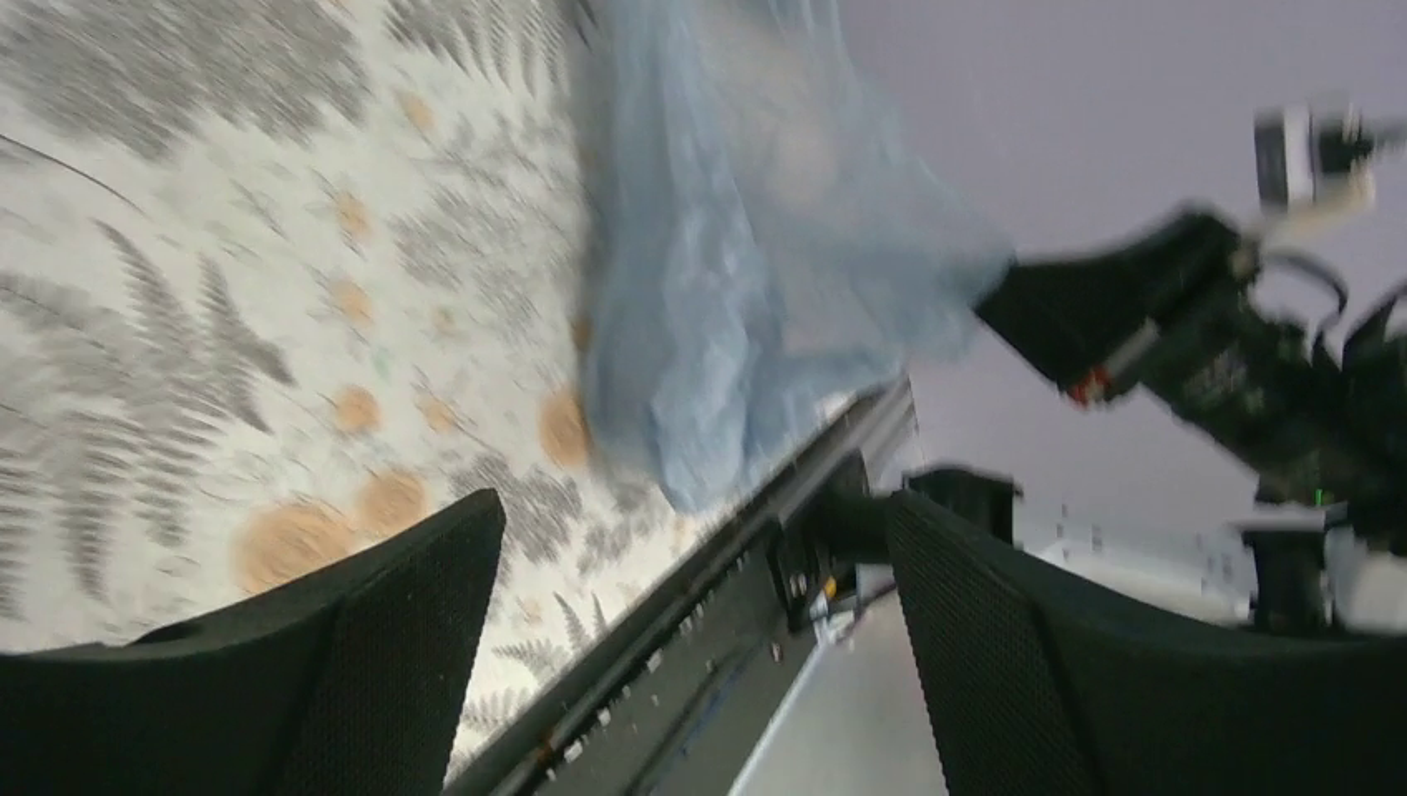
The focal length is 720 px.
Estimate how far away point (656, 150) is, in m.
0.381
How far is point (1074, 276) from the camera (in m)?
0.343
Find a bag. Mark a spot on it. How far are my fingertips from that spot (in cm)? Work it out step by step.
Where the fingertips would meet: pixel (696, 495), depth ≈ 14.9 cm
Bag: pixel (803, 264), depth ≈ 36.7 cm
Ahead = object depth − fingertip depth = 36.7 − 14.9 = 21.8 cm
Right of the fingertips ≈ 5.2 cm
Down from the fingertips ≈ -9.1 cm
Distance = √(ahead² + right² + down²) = √(21.8² + 5.2² + (-9.1)²) = 24.2 cm
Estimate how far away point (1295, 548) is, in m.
0.517
